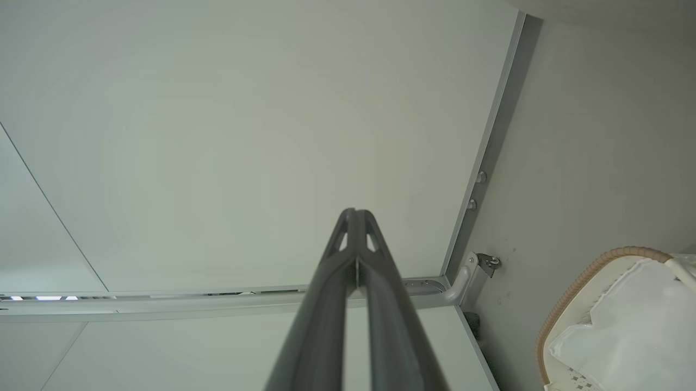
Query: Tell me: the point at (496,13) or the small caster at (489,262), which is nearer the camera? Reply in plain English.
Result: The point at (496,13) is nearer.
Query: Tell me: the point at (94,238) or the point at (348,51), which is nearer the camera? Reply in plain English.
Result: The point at (348,51) is nearer.
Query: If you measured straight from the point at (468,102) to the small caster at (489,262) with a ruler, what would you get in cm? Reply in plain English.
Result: Close to 43.6cm.
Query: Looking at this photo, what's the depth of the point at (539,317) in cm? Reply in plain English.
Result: The camera is 61.0cm from the point at (539,317).
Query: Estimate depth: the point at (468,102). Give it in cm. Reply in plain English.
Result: I'd estimate 64.4cm.
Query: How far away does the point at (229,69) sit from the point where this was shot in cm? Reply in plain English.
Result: The point at (229,69) sits about 56.5cm away.
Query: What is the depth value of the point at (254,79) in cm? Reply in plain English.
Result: Estimated at 58.1cm.
